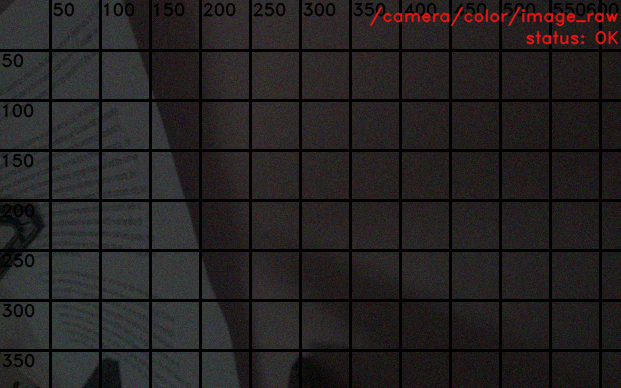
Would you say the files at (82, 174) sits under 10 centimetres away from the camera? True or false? False
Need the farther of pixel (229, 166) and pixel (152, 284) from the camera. Pixel (152, 284)
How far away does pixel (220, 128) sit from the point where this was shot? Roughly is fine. Approximately 10 centimetres
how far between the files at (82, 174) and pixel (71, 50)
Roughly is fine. Approximately 5 centimetres
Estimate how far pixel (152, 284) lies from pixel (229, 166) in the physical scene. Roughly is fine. Approximately 7 centimetres
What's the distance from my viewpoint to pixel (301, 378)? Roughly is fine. Approximately 9 centimetres
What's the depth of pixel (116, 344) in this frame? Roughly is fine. Approximately 18 centimetres
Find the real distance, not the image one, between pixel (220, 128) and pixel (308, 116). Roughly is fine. Approximately 3 centimetres
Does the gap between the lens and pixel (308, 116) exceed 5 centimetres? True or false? True
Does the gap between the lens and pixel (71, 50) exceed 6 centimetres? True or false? True
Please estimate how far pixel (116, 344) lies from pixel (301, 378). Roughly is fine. Approximately 13 centimetres
